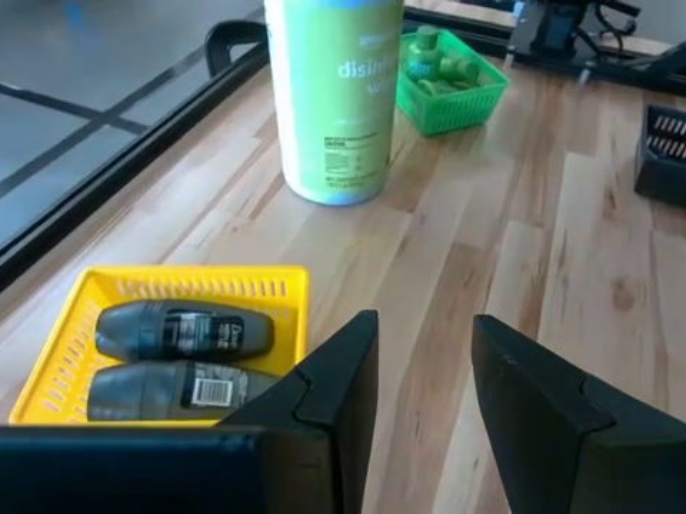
<question>Determine if the yellow tray at (55, 377) is positioned left of the end effector. (yes/no)</question>
<answer>Yes</answer>
<question>depth from camera for the yellow tray at (55, 377)
Use a full sentence.</question>
<answer>In this image, the depth of the yellow tray at (55, 377) is roughly 271 mm.</answer>
<question>In the wrist-mounted camera's picture, how far above or below the tool's aim does the yellow tray at (55, 377) appear? Use a full sentence.</question>
<answer>The up/down move of the end effector in its own frame that lines it up with the yellow tray at (55, 377) is 102 mm down.</answer>
